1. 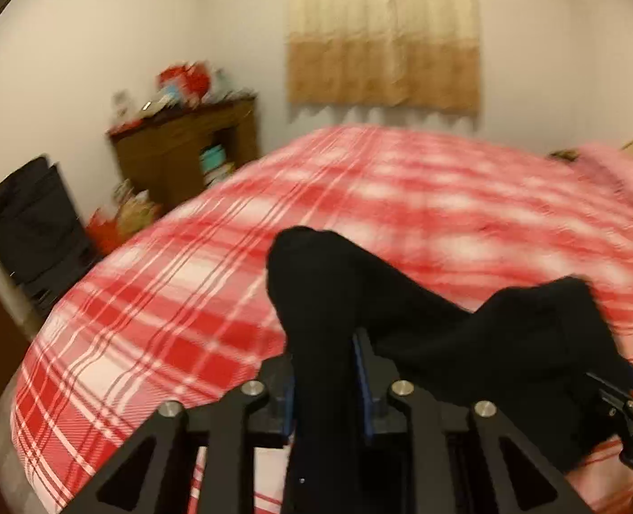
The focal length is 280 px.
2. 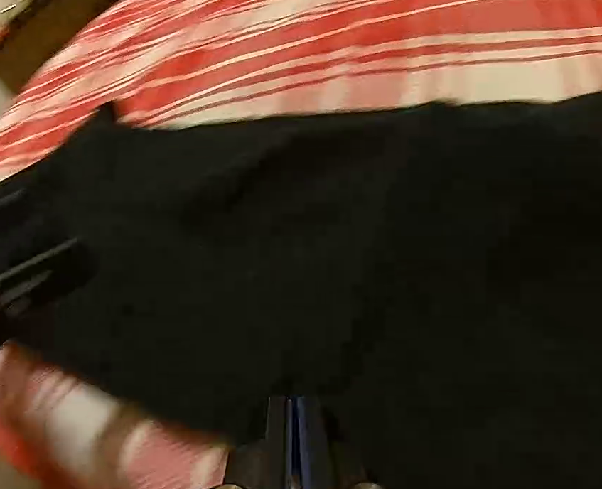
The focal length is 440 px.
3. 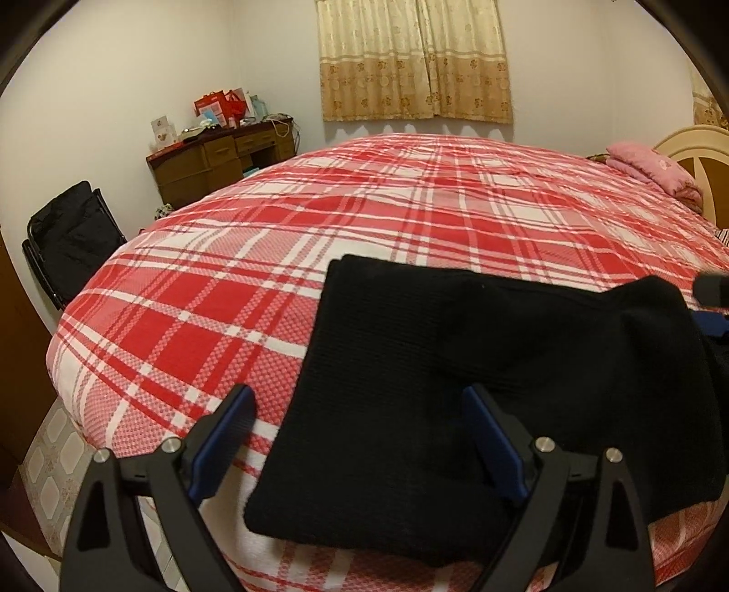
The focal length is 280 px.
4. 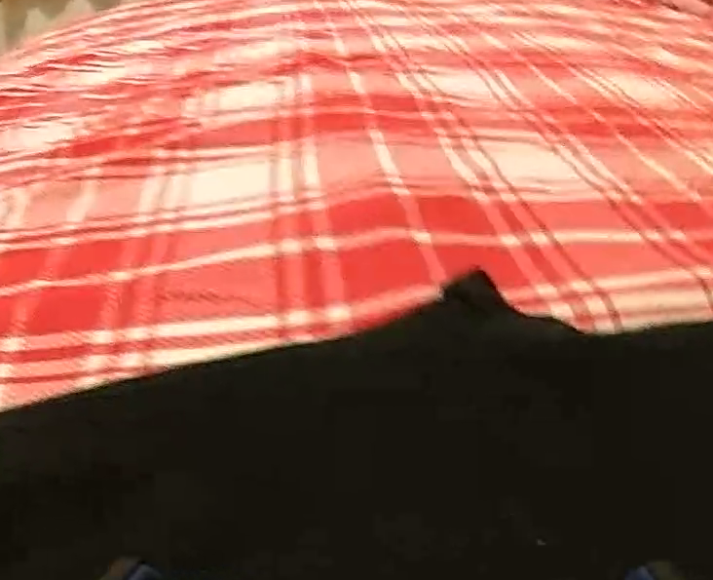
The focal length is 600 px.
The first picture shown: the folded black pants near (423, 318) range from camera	157 mm
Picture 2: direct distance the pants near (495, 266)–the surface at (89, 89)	468 mm
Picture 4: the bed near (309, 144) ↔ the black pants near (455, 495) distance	245 mm
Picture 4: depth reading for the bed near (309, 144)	336 mm
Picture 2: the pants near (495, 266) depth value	108 mm
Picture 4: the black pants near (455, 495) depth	137 mm
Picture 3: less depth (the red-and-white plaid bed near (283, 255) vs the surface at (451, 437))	the surface at (451, 437)
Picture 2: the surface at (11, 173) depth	381 mm
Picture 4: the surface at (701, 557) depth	119 mm
